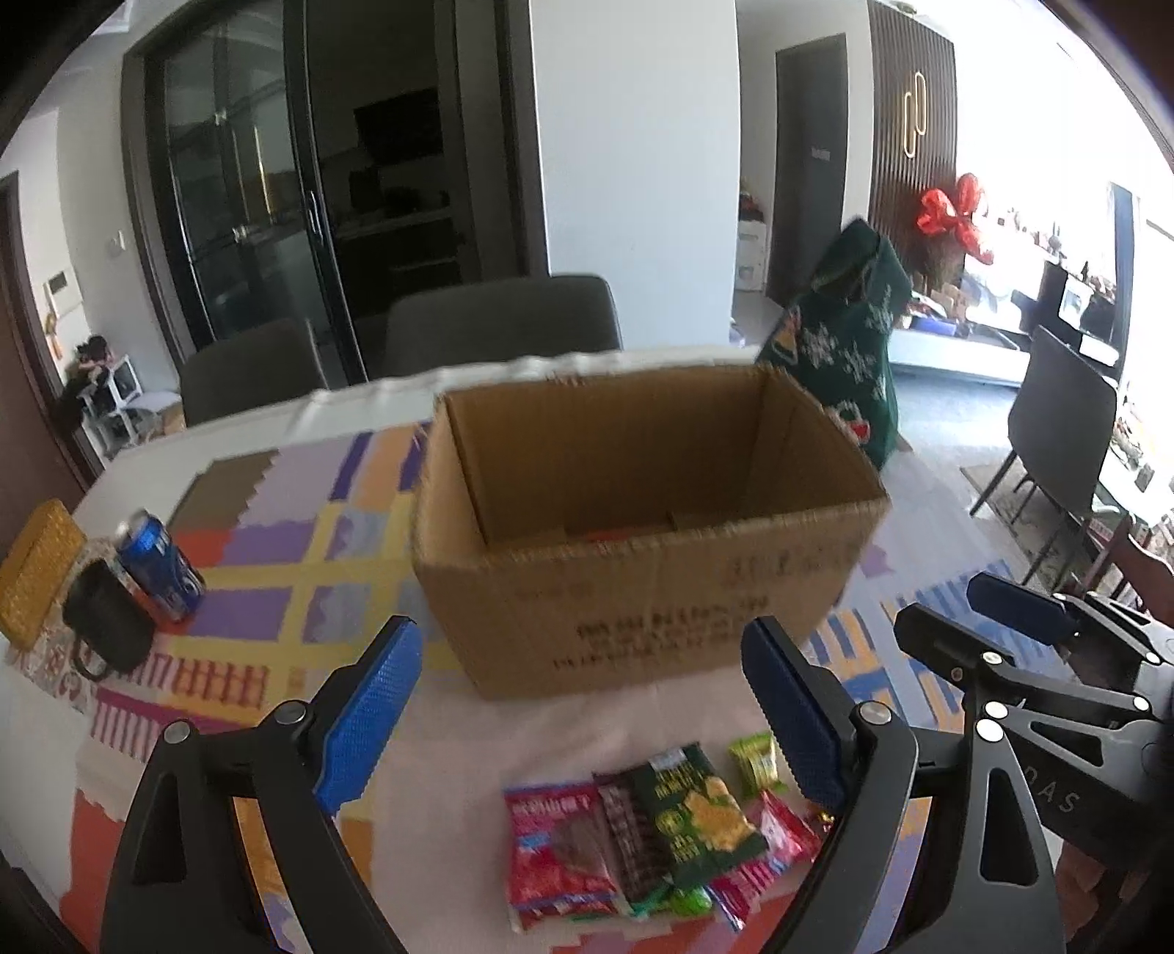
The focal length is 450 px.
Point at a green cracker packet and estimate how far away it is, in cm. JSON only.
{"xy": [706, 836], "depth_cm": 17.9}
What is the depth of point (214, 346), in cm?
65.3
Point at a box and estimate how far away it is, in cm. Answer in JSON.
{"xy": [625, 501], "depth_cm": 35.9}
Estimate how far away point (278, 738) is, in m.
0.060
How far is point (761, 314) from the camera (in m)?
2.831
